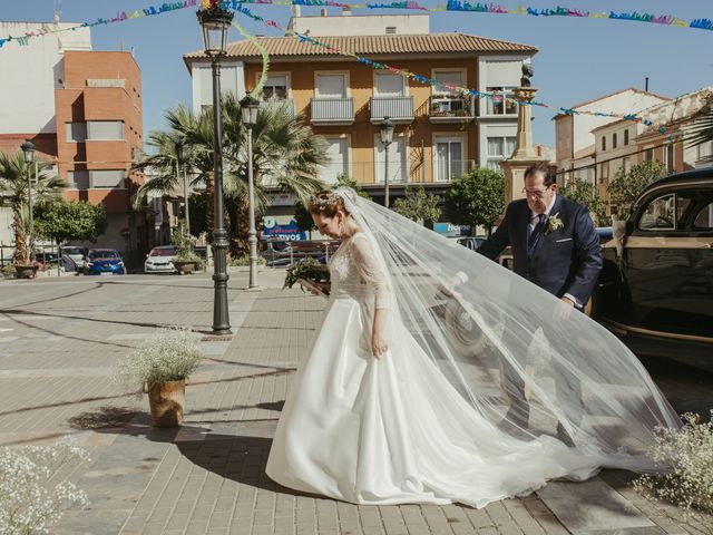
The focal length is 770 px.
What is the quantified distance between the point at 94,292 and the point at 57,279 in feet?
28.7

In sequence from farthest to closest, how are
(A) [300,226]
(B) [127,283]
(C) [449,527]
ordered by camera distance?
(A) [300,226]
(B) [127,283]
(C) [449,527]

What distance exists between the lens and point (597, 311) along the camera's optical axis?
26.7 ft

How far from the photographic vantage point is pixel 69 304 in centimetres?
1788

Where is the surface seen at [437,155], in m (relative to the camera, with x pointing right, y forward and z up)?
(4.76, 45.34, 6.60)

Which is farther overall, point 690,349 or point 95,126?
point 95,126

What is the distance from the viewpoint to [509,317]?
5.29 metres

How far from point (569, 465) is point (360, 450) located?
1396 mm

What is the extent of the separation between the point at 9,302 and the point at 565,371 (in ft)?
56.0

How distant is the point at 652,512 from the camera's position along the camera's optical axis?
4332mm

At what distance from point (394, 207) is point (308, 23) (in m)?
16.6

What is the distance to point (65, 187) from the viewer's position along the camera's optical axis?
131ft

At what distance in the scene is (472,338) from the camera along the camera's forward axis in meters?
5.23

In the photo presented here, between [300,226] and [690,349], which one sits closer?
[690,349]

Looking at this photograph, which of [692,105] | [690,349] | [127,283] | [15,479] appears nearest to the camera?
[15,479]

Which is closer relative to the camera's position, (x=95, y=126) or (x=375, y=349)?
(x=375, y=349)

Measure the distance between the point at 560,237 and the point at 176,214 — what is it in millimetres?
59227

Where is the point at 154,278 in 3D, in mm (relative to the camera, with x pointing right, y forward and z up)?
(-7175, 27312, -376)

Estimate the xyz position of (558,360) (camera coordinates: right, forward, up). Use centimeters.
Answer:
(136, 520, -63)

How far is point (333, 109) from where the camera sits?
44.3m

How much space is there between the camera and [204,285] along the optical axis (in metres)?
23.1

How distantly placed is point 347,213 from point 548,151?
7674 centimetres

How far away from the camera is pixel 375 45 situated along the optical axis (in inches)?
1807
